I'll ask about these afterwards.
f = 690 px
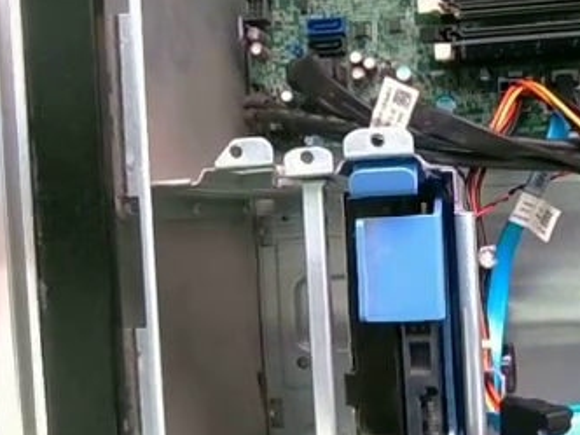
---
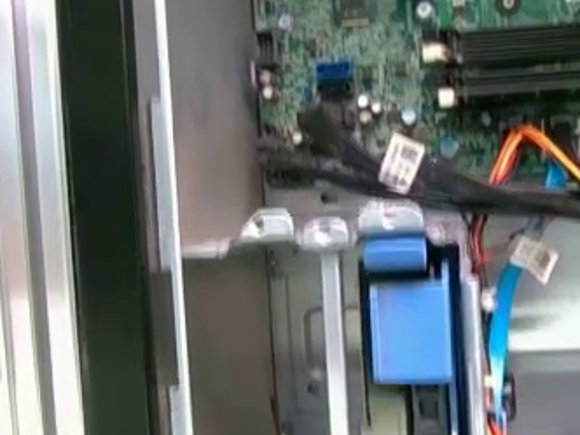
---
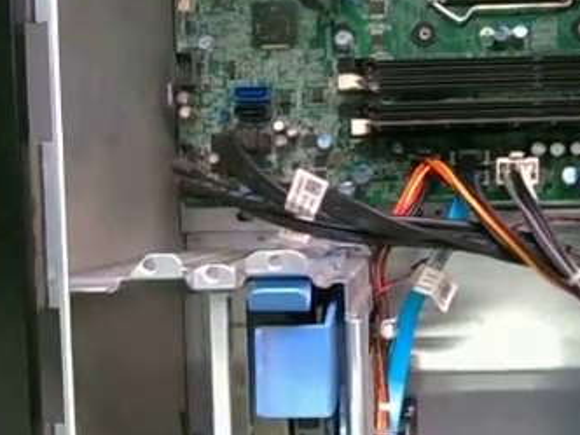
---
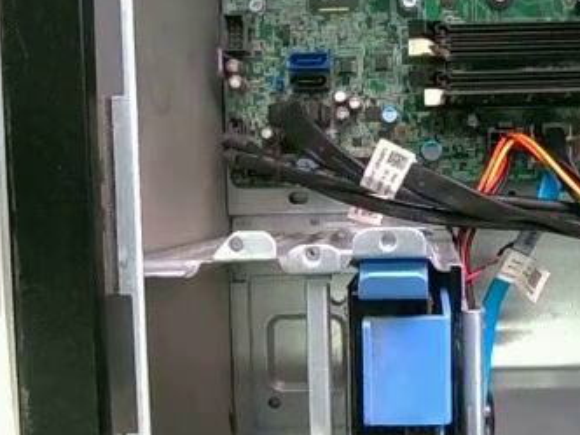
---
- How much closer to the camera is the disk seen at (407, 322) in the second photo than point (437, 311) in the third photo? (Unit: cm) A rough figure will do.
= 16
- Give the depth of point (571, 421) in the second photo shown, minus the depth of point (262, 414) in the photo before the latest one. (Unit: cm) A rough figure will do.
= 12
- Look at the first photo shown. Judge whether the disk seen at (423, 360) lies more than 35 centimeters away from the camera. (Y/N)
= N
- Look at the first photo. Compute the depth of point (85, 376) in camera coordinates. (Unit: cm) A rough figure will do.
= 17
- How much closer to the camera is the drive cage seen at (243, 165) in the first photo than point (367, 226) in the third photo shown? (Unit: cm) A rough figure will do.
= 9
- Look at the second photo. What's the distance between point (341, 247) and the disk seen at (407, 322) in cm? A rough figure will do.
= 3
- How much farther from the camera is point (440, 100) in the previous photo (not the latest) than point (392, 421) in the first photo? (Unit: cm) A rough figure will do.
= 14
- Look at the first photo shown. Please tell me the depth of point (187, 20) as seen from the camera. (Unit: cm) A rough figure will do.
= 26
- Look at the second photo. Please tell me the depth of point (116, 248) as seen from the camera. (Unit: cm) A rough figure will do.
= 18
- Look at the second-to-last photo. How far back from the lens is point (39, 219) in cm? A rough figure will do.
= 19
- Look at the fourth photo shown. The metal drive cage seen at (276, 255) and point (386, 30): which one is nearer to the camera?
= metal drive cage seen at (276, 255)
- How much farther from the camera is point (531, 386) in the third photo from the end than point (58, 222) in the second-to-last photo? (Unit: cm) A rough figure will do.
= 13
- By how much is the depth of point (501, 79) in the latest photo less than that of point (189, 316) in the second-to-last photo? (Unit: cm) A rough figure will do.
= 8
